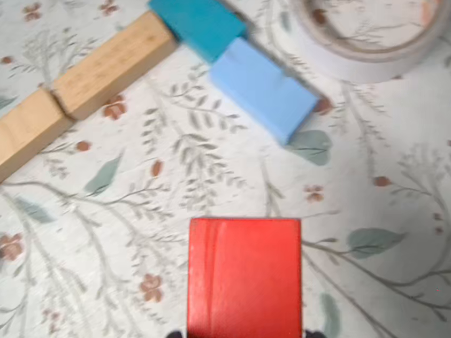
What's your best estimate of how long the light blue block at (272, 97) is? 62 mm
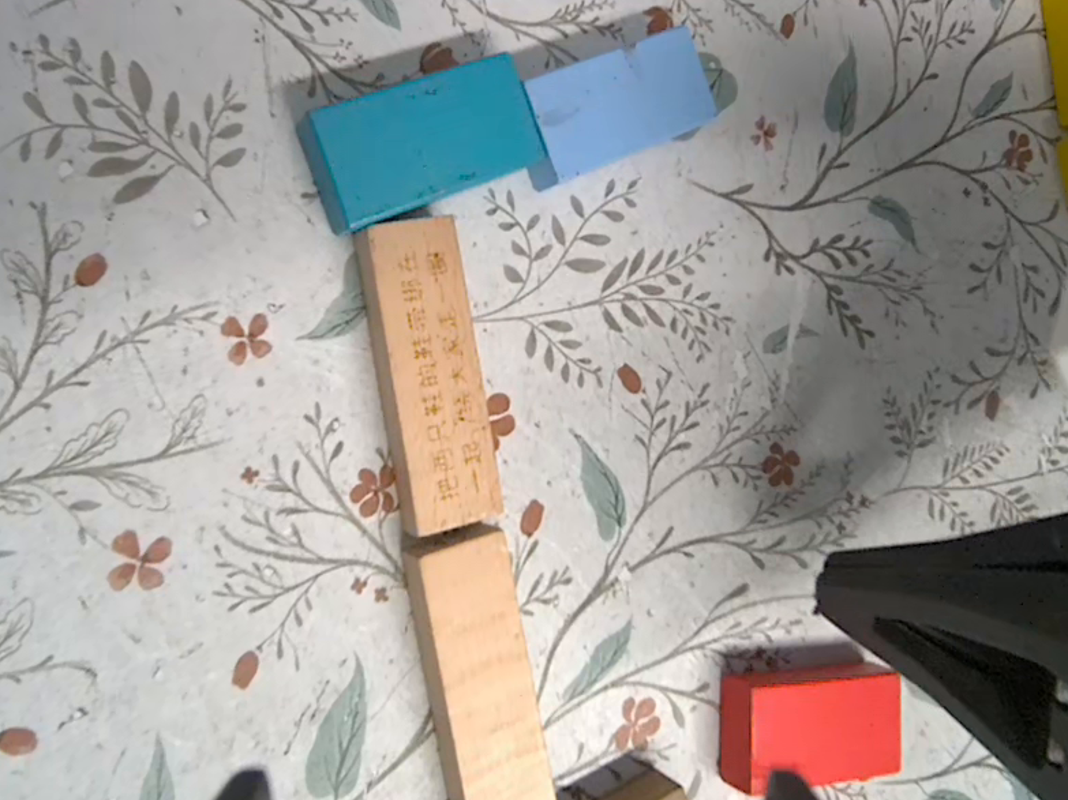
What's your best estimate of how long the plain block at (419, 141) is? 61 mm
